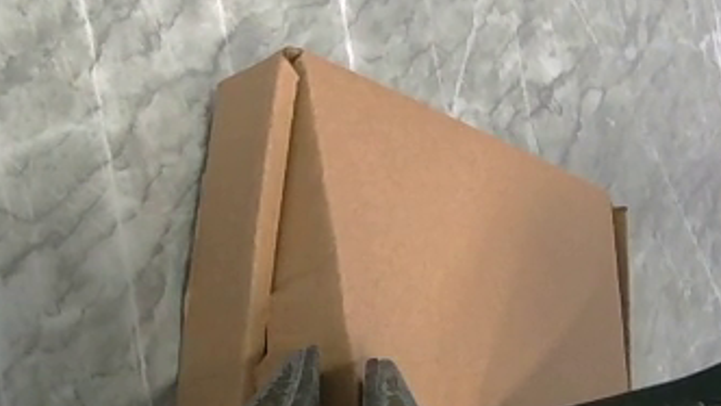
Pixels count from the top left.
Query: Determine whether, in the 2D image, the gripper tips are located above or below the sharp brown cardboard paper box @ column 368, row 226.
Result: Below.
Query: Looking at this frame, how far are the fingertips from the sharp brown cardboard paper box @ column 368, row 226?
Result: 3.5 cm.
